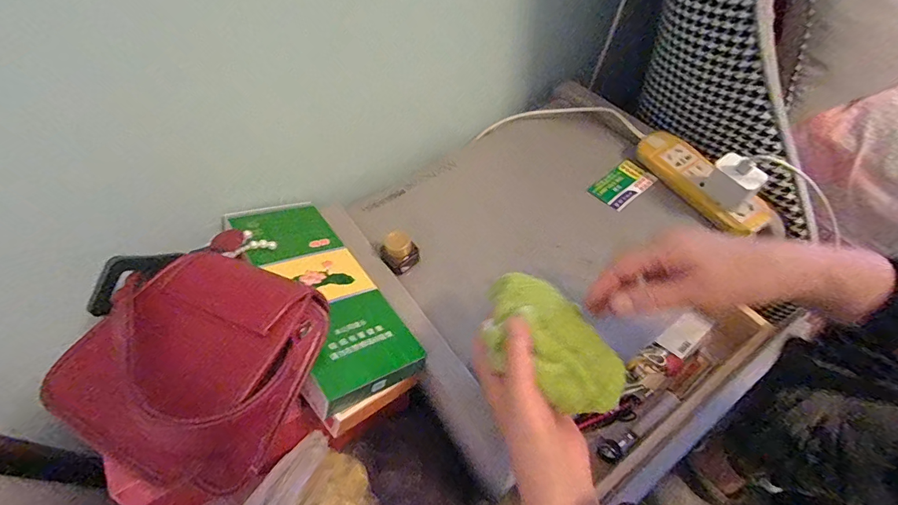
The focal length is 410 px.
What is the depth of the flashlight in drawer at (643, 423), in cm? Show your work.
Opposite edges: (600, 458), (675, 395)
Real size ≈ 13.2 cm
Apparent size = √((675 − 600)² + (458 − 395)²) = 98 px
Distance = focal length × real size / apparent size = 410 × 13.2 / 98 = 55.2 cm
